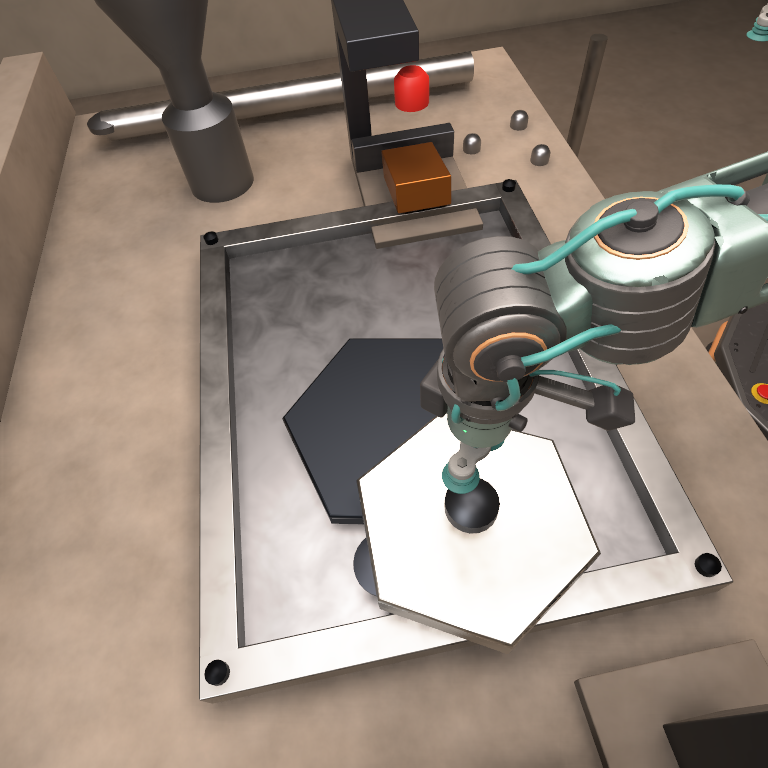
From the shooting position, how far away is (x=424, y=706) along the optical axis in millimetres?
539

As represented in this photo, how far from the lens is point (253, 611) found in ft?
1.929

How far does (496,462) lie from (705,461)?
27.5 cm

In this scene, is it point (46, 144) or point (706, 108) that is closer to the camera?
point (46, 144)

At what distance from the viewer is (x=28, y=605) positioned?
2.029 ft

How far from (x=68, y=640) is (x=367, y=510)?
35.7 cm

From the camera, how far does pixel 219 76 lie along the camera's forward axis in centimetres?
239.3

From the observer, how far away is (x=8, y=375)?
2.622 feet

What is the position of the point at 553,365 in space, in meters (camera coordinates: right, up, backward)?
(0.230, 0.025, -0.742)

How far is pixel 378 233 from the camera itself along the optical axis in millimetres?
895

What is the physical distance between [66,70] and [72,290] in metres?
1.960

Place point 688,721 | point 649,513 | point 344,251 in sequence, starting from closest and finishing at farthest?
point 688,721 < point 649,513 < point 344,251

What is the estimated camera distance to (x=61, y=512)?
2.231 feet

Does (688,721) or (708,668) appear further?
(708,668)

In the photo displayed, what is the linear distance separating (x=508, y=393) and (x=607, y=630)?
1.197 feet

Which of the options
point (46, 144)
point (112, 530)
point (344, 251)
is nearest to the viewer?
point (112, 530)

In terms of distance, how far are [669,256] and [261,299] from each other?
0.668 m

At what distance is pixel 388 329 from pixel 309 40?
211.7 cm

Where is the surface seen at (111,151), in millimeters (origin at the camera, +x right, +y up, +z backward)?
(-561, 479, -1126)

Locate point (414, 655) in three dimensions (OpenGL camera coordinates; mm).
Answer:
(30, -270, -543)

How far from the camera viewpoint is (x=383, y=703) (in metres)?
0.542

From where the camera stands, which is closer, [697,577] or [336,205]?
[697,577]

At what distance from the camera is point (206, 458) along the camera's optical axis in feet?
2.187
